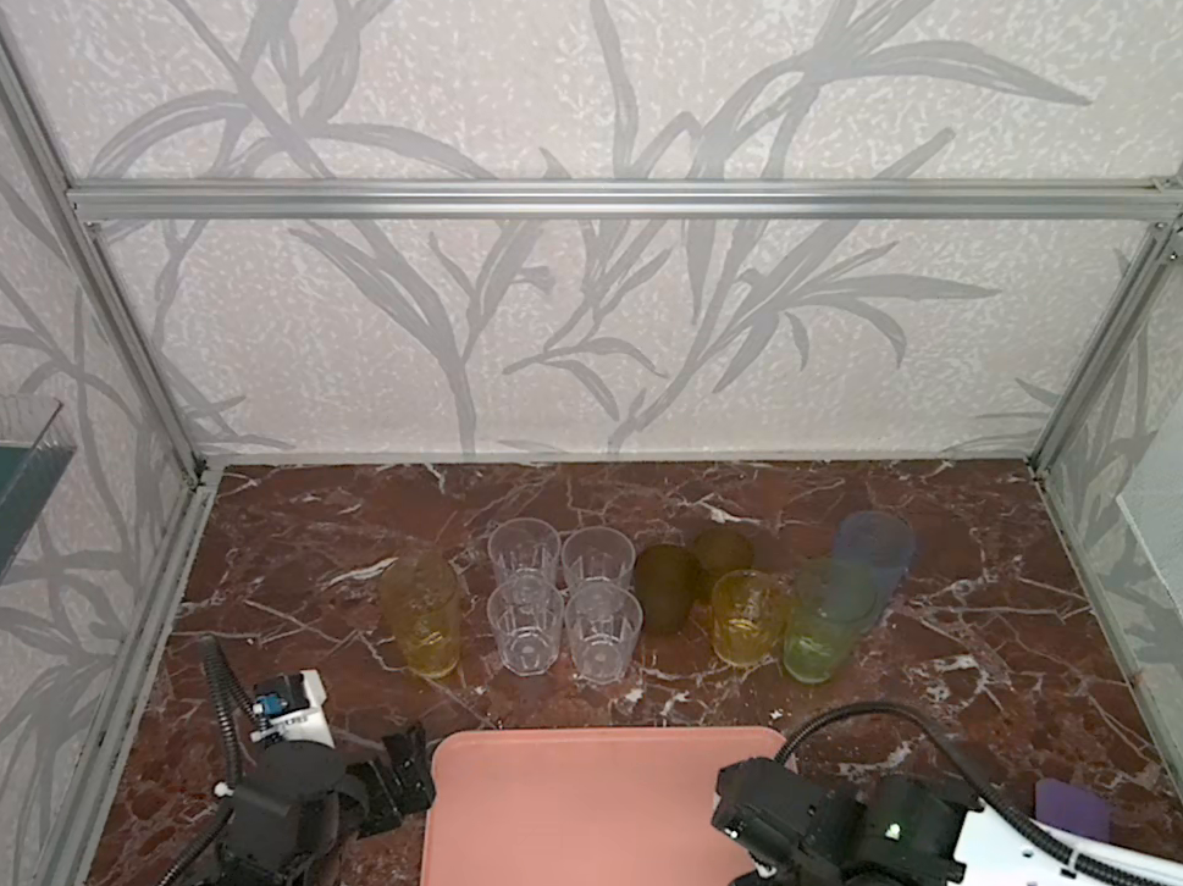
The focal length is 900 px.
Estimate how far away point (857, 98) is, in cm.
91.2
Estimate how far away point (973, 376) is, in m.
1.188
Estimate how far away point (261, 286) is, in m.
1.075
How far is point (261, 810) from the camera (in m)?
0.561
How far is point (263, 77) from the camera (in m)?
0.890
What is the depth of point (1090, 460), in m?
1.199
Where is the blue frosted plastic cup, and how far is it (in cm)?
(867, 548), 100.4 cm
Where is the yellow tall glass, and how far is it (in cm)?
(416, 588), 108.6 cm
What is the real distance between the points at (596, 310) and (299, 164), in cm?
37.3
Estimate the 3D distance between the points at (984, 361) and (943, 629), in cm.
36.6
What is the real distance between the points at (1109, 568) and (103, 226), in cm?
128.0
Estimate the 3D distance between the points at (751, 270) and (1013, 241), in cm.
30.1
